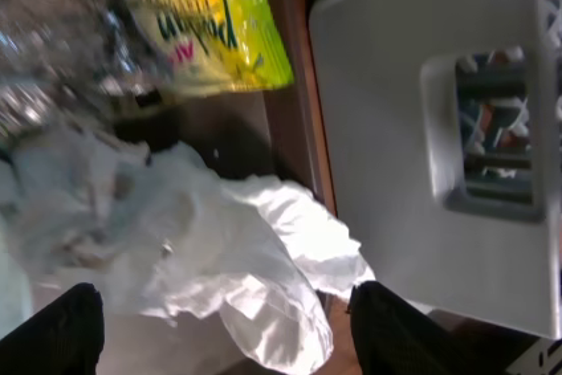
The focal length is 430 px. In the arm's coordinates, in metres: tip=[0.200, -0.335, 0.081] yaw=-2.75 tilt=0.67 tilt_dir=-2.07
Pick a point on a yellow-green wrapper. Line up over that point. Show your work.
Yellow-green wrapper: at (203, 15)
Where the gripper would land: (168, 271)
Offset right in the picture: about 0.037 m
Offset up in the picture: about 0.085 m
Picture right, in the arm's axes = (cos(yaw), sin(yaw)) = (cos(-2.75), sin(-2.75)) = (-0.924, -0.382)
Picture up, in the arm's axes = (-sin(yaw), cos(yaw)) = (0.382, -0.924)
Move = offset right * picture right + offset up * picture up = 0.037 * (-0.924, -0.382) + 0.085 * (0.382, -0.924) = (-0.002, -0.093) m
Target = tip + move = (0.200, -0.335) + (-0.002, -0.093) = (0.198, -0.428) m
Distance to move = sqrt((-0.002)^2 + (-0.093)^2) = 0.093 m
Lined up before the move (within 0.02 m)? 0.093 >= 0.02, so no
